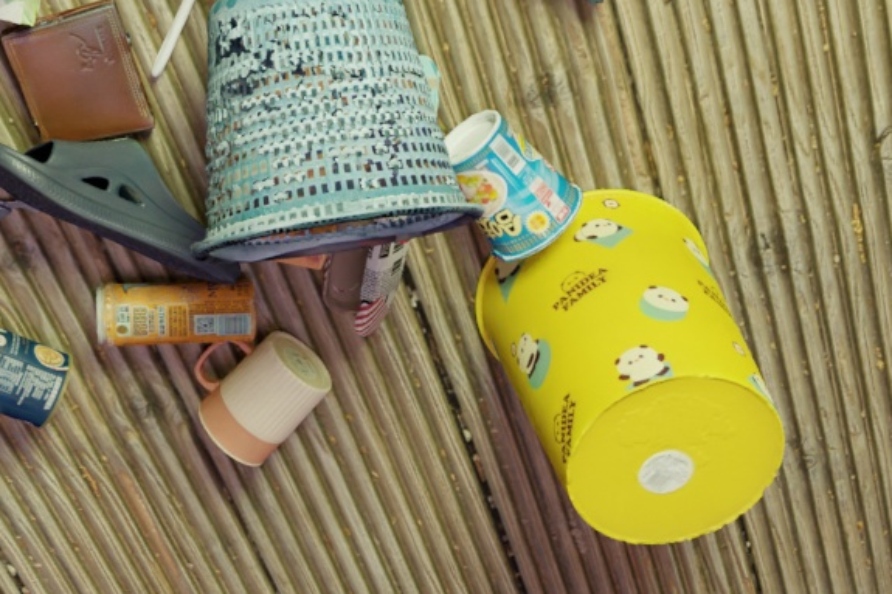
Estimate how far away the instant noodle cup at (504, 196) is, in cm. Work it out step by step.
Endpoints: (445, 136), (555, 240)
Real size ≈ 13.4 cm
Size in pixels = √((555 - 445)² + (240 - 136)²) = 151 px
Focal length ≈ 1420 px
Depth = focal length · real size / size in pixels = 1420 · 13.4 / 151 = 126.0 cm
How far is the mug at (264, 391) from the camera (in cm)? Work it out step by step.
Endpoints: (215, 445), (311, 349)
Real size ≈ 13.0 cm
Size in pixels = √((311 - 215)² + (445 - 349)²) = 136 px
Depth = focal length · real size / size in pixels = 1420 · 13.0 / 136 = 135.7 cm
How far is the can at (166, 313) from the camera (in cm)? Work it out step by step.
Endpoints: (95, 314), (255, 312)
Real size ≈ 14.9 cm
Size in pixels = √((255 - 95)² + (314 - 312)²) = 160 px
Depth = focal length · real size / size in pixels = 1420 · 14.9 / 160 = 132.2 cm
